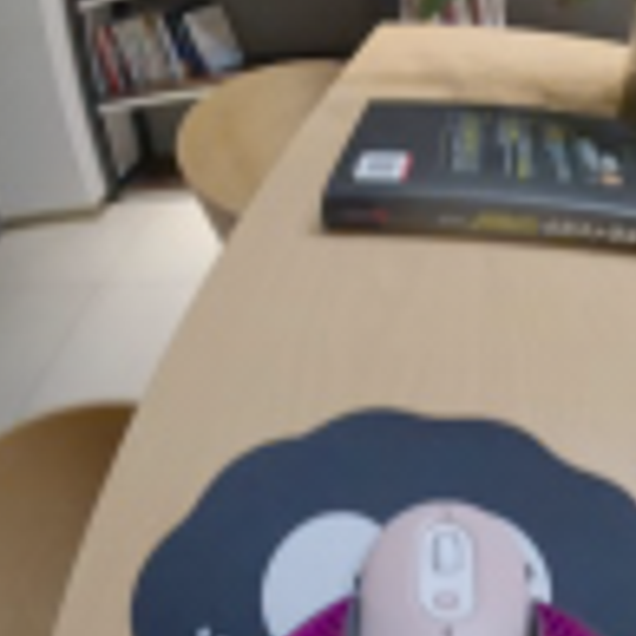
z offset the spot at pixel (599, 95) from the spot at pixel (606, 147) = 17.2 centimeters.
the spot at pixel (272, 422) depth = 27.2 centimeters.
the spot at pixel (632, 62) distance from viewpoint = 46.4 centimeters.
the spot at pixel (213, 495) vs the spot at pixel (311, 586) farther = The spot at pixel (213, 495).
camera depth of the spot at pixel (331, 508) = 23.0 centimeters.
